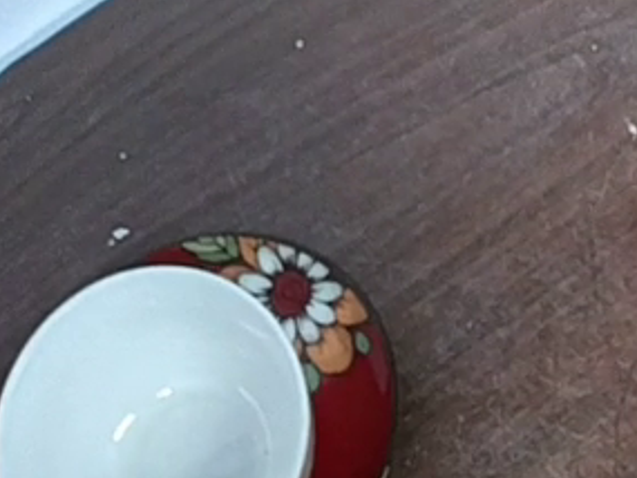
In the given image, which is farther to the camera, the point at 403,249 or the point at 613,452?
the point at 403,249

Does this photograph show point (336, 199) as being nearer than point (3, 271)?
Yes

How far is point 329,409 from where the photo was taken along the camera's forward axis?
28.2 cm

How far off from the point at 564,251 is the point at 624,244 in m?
0.027

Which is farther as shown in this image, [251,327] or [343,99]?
[343,99]

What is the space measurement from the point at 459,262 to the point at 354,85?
114 mm

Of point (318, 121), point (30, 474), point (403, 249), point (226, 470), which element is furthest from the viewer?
point (318, 121)

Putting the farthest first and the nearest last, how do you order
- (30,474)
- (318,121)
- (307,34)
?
(307,34)
(318,121)
(30,474)

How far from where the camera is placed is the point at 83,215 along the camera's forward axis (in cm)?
37.8

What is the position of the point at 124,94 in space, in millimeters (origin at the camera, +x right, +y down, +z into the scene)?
(-110, -83, 413)

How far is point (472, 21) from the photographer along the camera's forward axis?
38.1 centimetres

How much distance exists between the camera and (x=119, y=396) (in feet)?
0.911

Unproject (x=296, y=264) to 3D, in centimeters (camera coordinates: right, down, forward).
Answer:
(-0.9, 1.1, 31.5)

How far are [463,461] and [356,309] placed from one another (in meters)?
0.073

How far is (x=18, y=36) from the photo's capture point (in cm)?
46.8

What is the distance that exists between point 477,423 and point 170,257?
0.150 meters

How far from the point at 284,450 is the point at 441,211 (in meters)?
0.143

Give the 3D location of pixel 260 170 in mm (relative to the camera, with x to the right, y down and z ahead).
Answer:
(-28, -33, 364)

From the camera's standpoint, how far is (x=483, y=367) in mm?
292

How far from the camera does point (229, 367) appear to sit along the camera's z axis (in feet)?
0.889

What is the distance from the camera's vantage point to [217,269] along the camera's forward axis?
327 millimetres

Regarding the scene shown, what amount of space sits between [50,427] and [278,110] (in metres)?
0.197

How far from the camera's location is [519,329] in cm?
29.6
